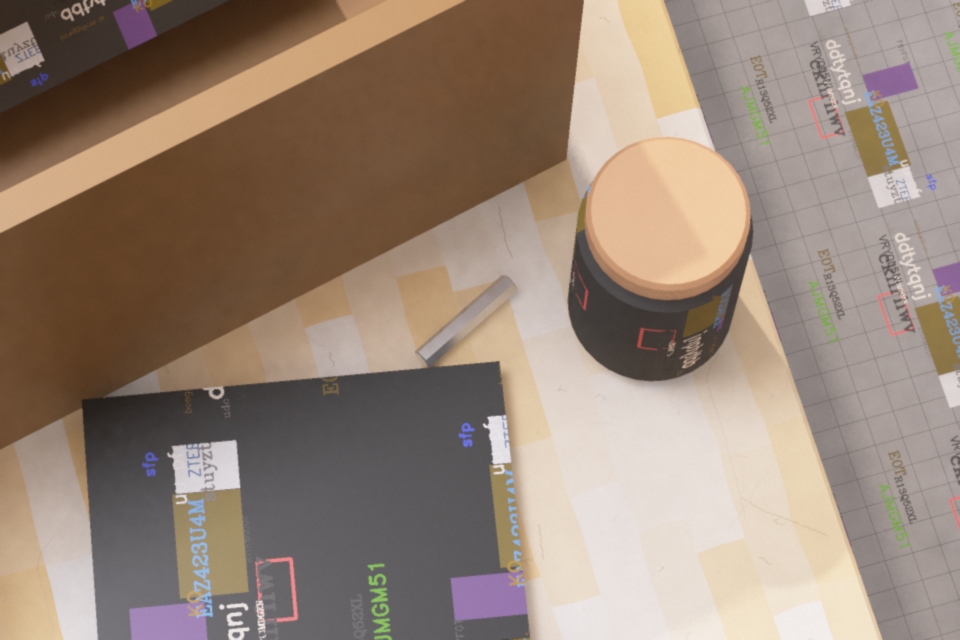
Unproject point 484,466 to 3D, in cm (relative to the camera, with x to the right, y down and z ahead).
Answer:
(0.2, 6.1, 137.9)

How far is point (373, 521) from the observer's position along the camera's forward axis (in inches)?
53.96

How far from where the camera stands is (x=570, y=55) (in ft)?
4.36

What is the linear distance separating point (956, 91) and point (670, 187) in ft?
3.51

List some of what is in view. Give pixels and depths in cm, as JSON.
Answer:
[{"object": "jar", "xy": [659, 258], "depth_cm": 130.2}]

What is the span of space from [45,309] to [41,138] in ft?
0.57

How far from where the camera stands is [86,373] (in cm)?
136.3

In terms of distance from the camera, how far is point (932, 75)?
2.35 m

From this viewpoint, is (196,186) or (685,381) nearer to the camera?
(196,186)

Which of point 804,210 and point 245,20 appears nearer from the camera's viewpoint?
point 245,20

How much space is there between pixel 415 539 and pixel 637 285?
5.95 inches

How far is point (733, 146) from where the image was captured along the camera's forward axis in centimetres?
232.9

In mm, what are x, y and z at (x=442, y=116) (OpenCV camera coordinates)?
(-15, -80, 1314)

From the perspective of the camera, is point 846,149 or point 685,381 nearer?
point 685,381

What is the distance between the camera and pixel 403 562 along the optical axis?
136.5cm

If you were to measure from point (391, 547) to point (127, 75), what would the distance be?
243 mm

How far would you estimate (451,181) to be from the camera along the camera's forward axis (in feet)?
4.55

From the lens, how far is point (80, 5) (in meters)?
1.38
